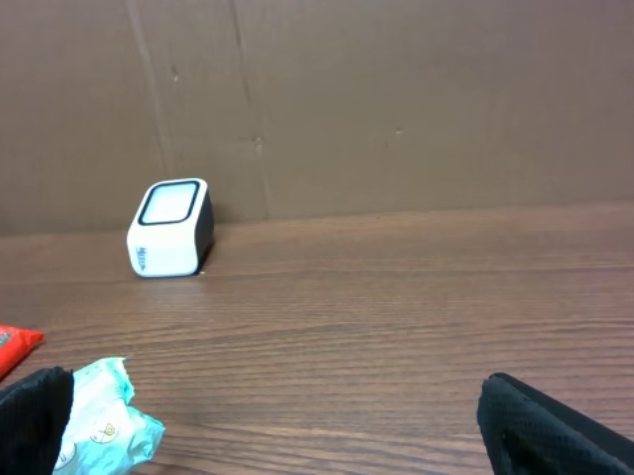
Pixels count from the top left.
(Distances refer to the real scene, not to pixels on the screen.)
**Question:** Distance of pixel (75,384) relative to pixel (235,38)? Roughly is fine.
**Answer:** 469mm

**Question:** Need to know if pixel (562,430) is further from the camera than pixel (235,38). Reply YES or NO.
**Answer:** NO

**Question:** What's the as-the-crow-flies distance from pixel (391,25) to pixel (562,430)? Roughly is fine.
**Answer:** 530mm

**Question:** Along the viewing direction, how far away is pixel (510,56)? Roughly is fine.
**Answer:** 520mm

